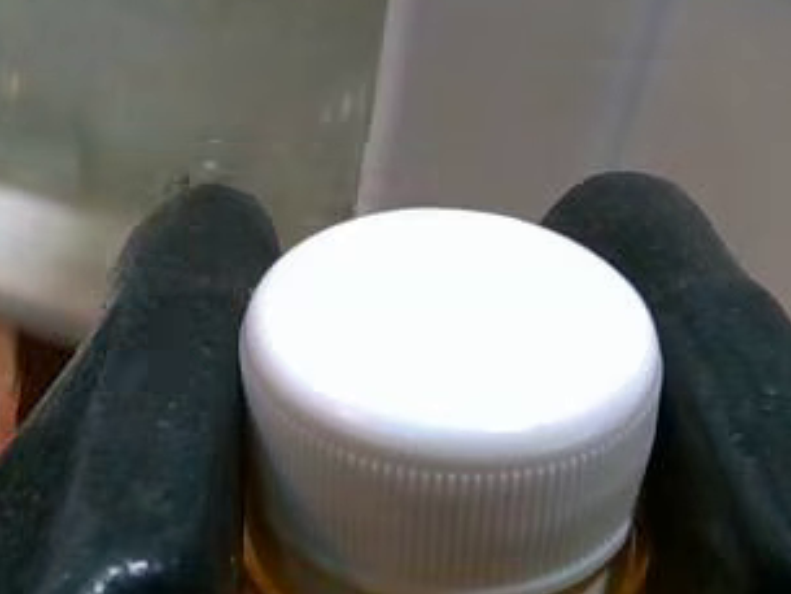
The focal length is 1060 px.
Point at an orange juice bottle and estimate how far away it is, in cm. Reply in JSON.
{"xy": [449, 367], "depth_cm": 6.4}
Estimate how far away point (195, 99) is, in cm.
61.4
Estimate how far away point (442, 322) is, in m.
0.067
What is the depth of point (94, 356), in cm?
6.8
